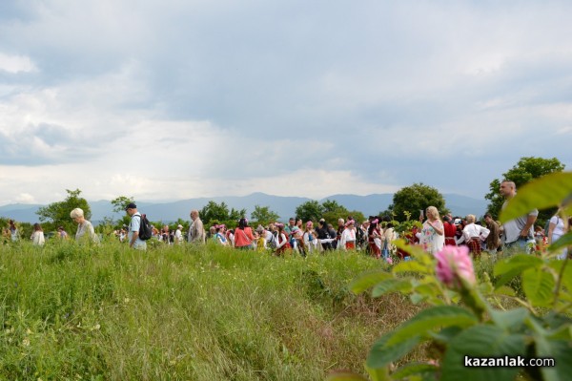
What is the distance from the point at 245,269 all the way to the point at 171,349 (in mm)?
3490

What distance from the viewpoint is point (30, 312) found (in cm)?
447

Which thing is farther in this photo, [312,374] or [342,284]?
[342,284]

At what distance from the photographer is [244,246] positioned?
39.0 ft

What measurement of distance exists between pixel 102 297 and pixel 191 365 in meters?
2.04

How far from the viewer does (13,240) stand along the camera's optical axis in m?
7.45

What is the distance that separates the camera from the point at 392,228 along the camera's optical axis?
9.13m

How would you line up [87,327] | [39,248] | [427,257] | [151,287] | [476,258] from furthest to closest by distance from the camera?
[476,258] → [39,248] → [151,287] → [87,327] → [427,257]

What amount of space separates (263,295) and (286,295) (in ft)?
0.88

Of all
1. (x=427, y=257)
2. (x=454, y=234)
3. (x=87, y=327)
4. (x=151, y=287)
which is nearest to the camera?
(x=427, y=257)

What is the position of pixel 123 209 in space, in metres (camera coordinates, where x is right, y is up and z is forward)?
(-14.97, -1.76, 41.41)

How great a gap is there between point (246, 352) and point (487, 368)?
3.36 meters

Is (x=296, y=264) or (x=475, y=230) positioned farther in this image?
(x=475, y=230)

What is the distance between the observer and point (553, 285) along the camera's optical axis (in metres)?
0.93

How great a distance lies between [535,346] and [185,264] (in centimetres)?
678

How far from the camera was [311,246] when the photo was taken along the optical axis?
14.6 meters

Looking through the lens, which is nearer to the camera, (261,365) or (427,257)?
(427,257)

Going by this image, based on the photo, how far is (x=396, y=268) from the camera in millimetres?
1088

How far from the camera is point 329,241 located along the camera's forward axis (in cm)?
1414

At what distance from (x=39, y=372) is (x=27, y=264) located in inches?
110

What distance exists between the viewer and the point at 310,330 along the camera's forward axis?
4.24m

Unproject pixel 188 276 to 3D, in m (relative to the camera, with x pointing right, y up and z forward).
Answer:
(-1.24, -1.09, 5.70)

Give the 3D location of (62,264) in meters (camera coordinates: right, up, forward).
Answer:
(-2.97, -0.98, 5.98)
